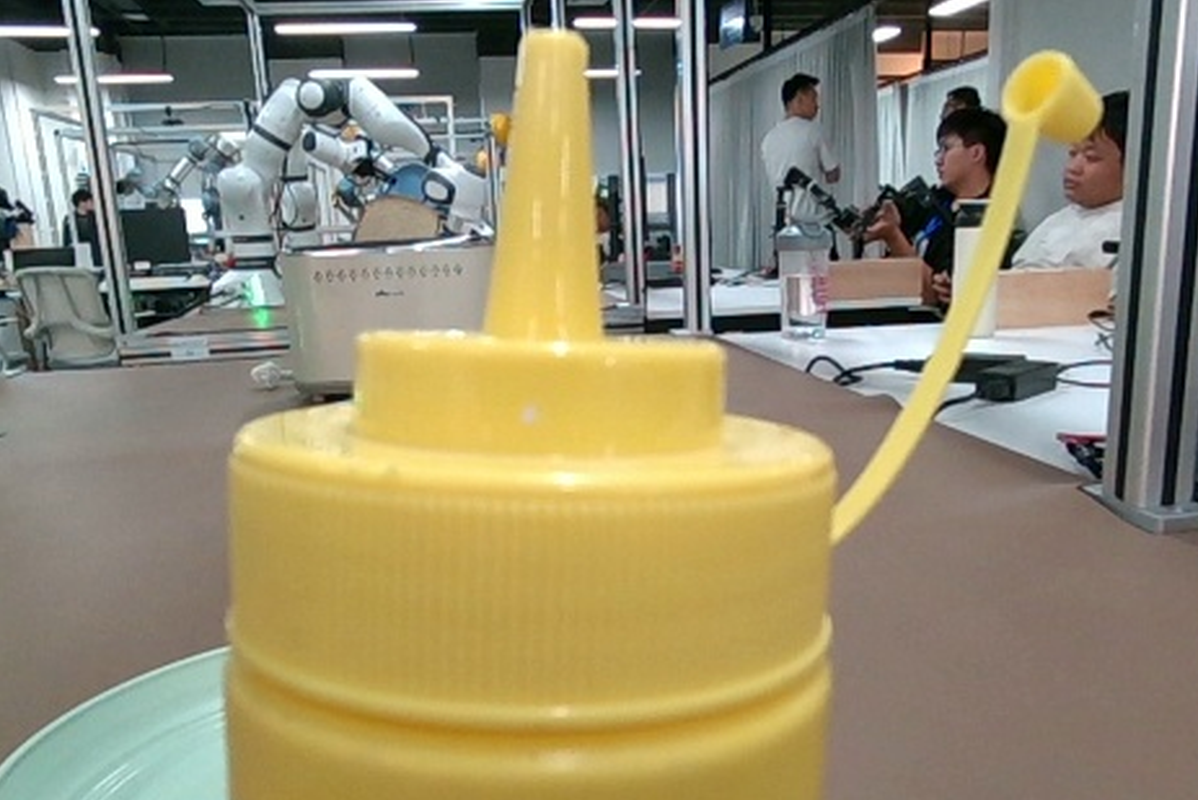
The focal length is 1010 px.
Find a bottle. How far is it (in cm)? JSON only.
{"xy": [526, 692], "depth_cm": 7.6}
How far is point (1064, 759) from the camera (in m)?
0.349
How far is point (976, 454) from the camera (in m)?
0.802
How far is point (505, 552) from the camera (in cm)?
7.5
